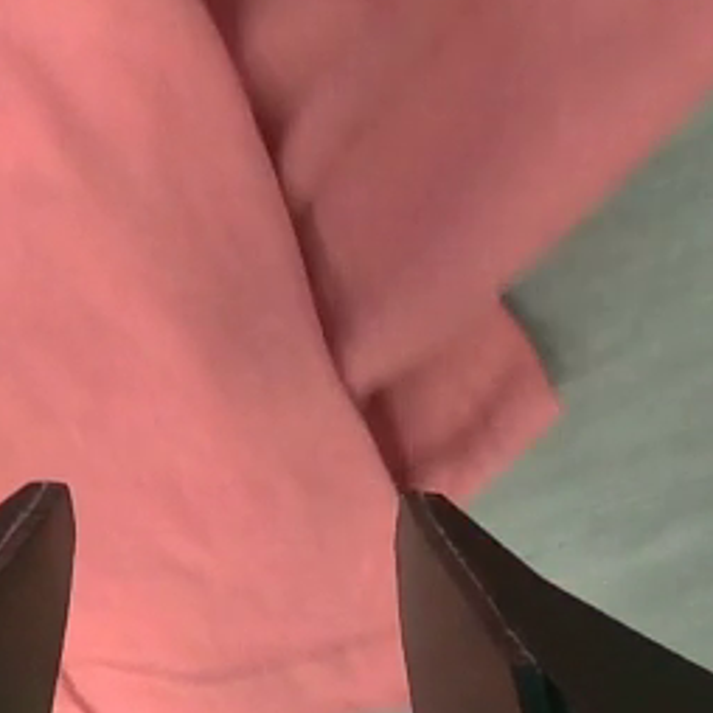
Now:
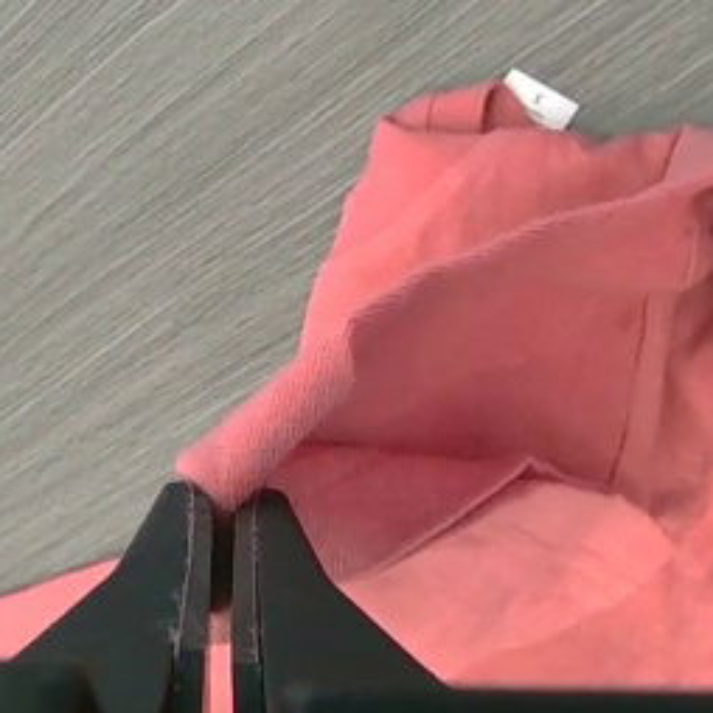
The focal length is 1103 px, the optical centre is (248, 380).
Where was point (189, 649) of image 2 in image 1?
on the gripper
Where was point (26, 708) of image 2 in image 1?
on the gripper
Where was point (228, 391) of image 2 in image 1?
out of view
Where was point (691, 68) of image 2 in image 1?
out of view
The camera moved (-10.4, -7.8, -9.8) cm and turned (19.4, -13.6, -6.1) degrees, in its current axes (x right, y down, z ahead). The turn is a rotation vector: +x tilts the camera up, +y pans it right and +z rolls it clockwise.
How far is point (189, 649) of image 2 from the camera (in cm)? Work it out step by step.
Match in image 1: it moves with the camera, so can't triangulate
Depth ≈ 8.8 cm
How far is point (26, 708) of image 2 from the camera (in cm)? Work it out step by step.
Match in image 1: it moves with the camera, so can't triangulate
Depth ≈ 3.6 cm
